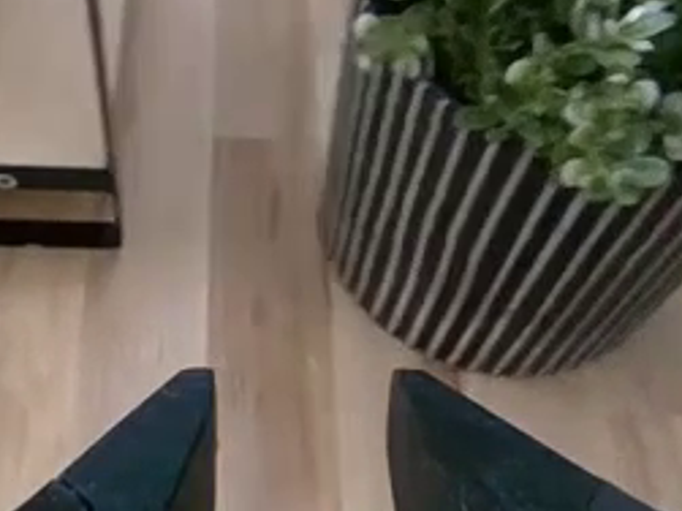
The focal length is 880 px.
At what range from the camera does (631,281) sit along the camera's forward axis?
261 millimetres

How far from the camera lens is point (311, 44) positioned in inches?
15.44

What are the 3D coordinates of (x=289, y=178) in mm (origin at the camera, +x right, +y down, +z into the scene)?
(-21, -31, 349)

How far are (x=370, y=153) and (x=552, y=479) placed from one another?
190 millimetres

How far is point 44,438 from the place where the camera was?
0.904 feet

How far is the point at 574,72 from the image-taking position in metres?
0.186

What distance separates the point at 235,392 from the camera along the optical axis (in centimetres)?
29.5

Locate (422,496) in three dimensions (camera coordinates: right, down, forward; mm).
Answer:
(8, 25, 93)

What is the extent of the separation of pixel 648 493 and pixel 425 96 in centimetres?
15.8

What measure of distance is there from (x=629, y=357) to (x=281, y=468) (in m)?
0.131

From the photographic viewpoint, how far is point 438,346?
30.4 centimetres

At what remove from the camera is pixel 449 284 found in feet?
0.894

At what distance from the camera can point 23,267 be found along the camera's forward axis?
30.9 centimetres

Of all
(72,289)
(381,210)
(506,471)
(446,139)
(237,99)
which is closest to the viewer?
(506,471)

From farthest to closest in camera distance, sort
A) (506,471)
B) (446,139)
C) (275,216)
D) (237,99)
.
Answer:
(237,99) > (275,216) > (446,139) > (506,471)

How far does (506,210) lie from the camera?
0.236 m

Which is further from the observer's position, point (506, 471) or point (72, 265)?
point (72, 265)

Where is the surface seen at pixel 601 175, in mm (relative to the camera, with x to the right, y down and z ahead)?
(47, -15, 168)

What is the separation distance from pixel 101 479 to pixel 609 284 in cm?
21.1

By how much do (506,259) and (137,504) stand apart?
19.5cm

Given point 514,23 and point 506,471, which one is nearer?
point 506,471

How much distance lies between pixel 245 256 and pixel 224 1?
0.141 metres

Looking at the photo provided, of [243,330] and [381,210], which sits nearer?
[381,210]
